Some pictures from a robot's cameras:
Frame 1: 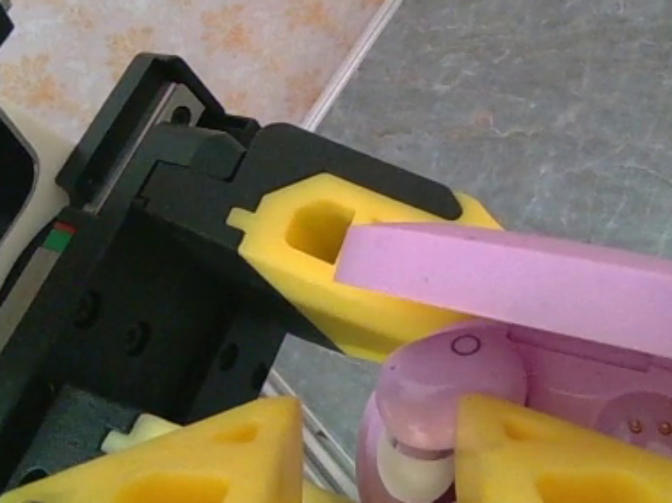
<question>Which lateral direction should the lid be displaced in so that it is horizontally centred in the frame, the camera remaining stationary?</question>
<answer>left</answer>
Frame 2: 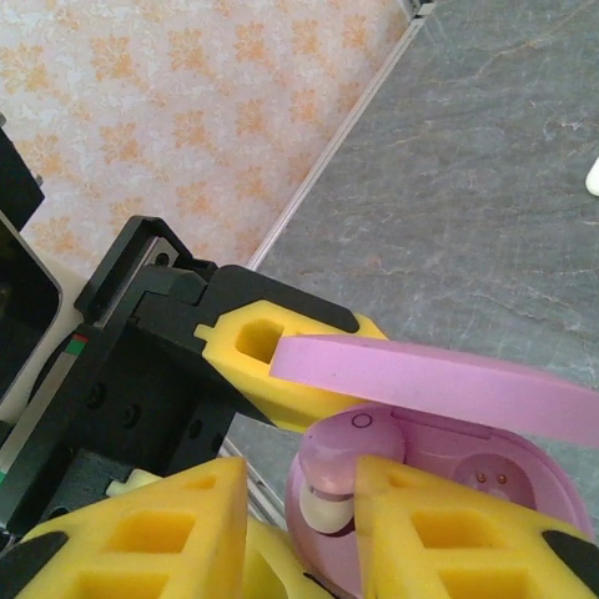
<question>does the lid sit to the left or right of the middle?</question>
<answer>right</answer>
